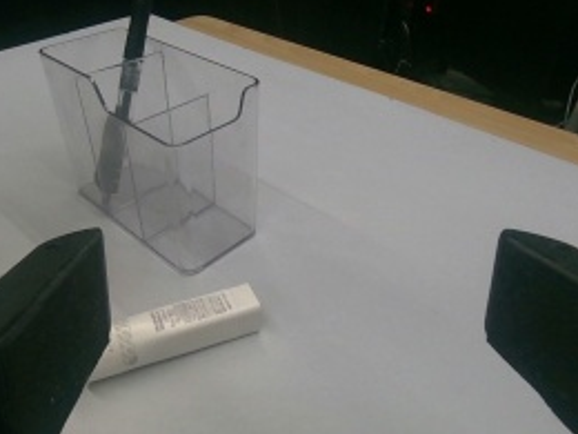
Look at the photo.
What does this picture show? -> A clear divided holder with a dark pen-like item in it stands on a white surface, with a small white box lying in front of it between two dark gripper fingers.
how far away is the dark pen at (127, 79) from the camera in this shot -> 28.2 centimeters.
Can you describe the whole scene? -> A clear plastic holder with compartments stands on a white surface, with a dark pen-like object leaning inside it. A slim white box with printing on it lies in front of the holder, and two dark gripper fingers reach in from the left and right. Beyond the white surface there is a strip of light wood and a dark background.
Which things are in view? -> A clear divided holder, a dark pen-like item, a slim white box with printing, two dark gripper fingers, and a white surface with a wooden edge.
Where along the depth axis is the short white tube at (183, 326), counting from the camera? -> 22.1 centimeters.
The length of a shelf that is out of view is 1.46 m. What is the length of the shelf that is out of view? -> The shelf is 1.46 m long.
